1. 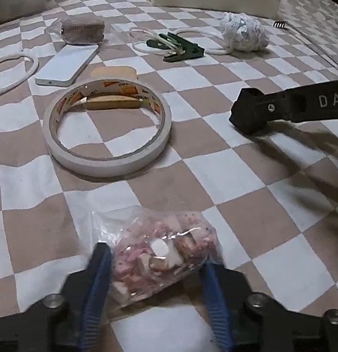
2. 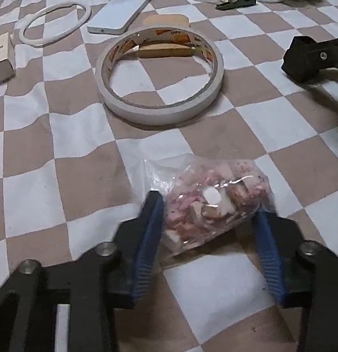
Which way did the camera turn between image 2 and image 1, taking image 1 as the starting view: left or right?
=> left
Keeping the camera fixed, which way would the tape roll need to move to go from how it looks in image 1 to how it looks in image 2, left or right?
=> right
